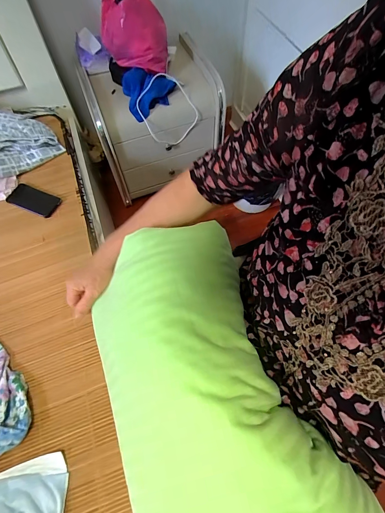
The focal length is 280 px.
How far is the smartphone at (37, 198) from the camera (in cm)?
84.7
